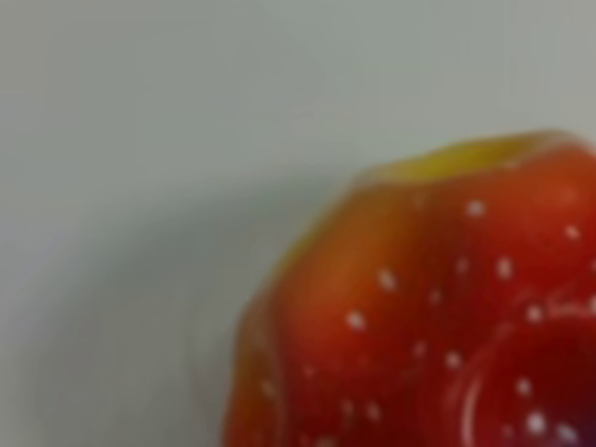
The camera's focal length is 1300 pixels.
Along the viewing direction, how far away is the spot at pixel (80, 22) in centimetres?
20.0 centimeters
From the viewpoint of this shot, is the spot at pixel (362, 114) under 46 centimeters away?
Yes
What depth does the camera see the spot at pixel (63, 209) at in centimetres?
19.3 centimeters
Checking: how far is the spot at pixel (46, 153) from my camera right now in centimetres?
19.5 centimeters
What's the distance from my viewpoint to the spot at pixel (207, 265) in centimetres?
19.0 centimeters
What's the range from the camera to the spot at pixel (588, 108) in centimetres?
19.1 centimeters
